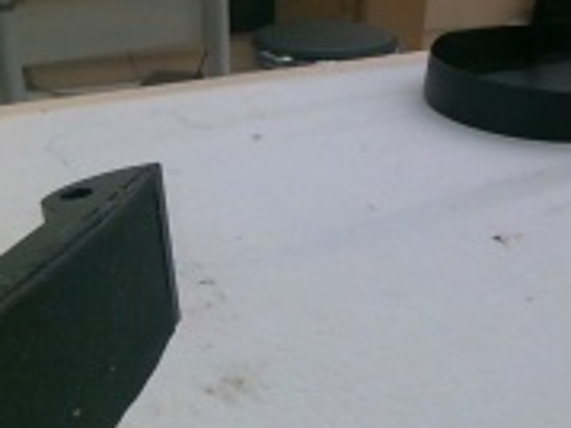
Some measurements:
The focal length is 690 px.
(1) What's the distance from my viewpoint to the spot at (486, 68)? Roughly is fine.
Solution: 0.50 m
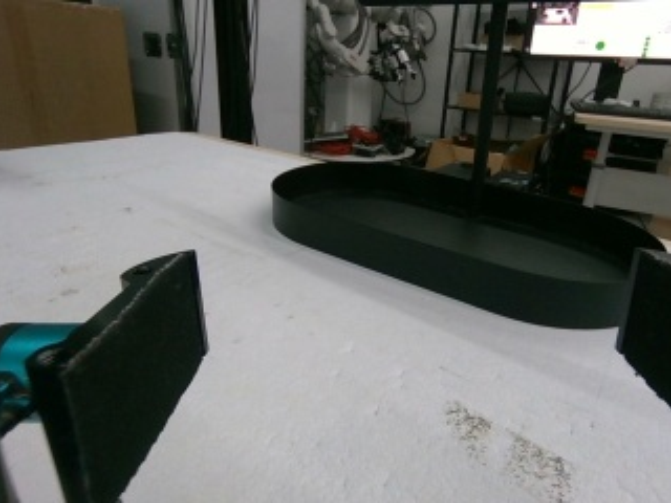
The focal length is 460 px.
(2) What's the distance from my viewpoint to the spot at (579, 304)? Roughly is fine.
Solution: 0.24 m
